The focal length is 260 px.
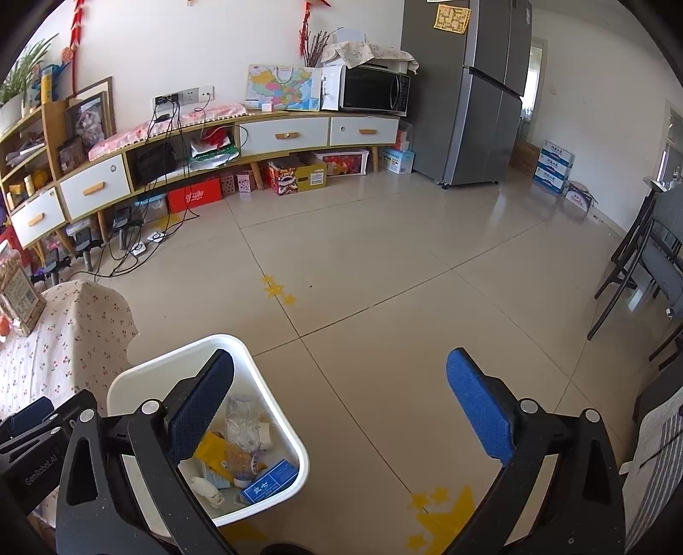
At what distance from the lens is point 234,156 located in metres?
1.030

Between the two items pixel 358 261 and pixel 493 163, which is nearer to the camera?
pixel 358 261

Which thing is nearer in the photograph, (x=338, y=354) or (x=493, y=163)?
(x=338, y=354)

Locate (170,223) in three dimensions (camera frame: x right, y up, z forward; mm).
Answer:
(-789, 258, 1014)

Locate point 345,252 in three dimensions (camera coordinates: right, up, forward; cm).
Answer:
(1.3, 9.1, 91.7)

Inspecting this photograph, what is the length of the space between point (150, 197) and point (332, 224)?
88.1cm

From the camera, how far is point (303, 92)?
46.21 inches

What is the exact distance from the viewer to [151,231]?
959 mm

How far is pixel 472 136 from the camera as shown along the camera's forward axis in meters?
1.284

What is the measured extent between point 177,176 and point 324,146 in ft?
2.509

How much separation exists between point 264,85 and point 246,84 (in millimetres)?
97

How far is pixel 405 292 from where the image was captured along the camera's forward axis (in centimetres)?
78.8

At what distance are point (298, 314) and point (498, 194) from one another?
1726 mm

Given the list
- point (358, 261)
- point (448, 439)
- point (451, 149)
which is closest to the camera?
point (448, 439)

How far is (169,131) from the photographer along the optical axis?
0.818 m

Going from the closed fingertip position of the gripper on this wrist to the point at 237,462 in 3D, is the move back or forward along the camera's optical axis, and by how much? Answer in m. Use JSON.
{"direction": "forward", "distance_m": 0.232}

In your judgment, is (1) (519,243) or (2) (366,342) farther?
(1) (519,243)

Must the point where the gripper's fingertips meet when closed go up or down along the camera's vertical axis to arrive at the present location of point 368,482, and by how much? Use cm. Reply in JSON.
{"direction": "down", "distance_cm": 35.0}

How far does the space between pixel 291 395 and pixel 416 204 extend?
1102mm

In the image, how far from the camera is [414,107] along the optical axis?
54.90 inches

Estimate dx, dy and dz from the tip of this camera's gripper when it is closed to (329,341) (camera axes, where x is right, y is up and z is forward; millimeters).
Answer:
(-32, -117, 509)

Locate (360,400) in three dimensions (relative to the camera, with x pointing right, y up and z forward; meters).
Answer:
(0.041, -0.261, 0.526)

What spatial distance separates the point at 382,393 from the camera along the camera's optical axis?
539mm

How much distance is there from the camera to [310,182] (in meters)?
1.283

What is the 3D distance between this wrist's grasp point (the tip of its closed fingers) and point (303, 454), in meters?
0.164

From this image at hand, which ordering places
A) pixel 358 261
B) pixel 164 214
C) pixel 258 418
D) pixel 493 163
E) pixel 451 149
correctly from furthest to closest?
1. pixel 493 163
2. pixel 451 149
3. pixel 164 214
4. pixel 358 261
5. pixel 258 418

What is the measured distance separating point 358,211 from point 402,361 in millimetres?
752
